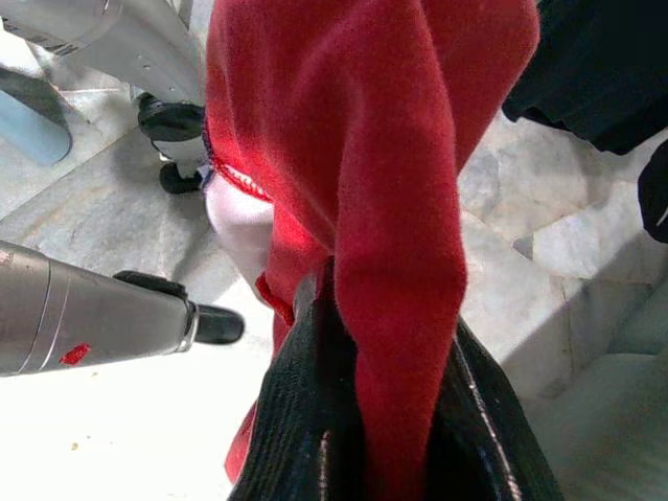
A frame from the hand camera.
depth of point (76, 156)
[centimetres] About 76.4 cm from the camera.
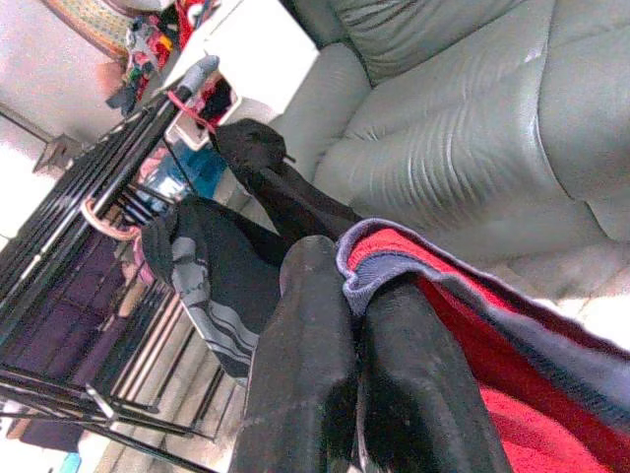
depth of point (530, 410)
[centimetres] About 8.1 cm from the camera.
